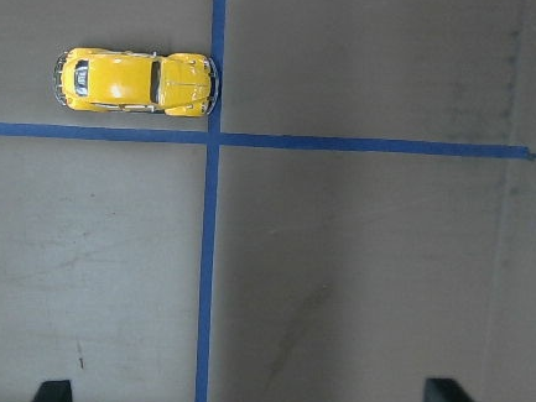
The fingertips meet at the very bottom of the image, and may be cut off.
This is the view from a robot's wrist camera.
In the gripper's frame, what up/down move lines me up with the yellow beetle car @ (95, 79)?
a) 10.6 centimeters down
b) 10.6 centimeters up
b) 10.6 centimeters up
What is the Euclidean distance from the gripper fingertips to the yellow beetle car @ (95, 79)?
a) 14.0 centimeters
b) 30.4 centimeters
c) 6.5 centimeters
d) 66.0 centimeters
b) 30.4 centimeters
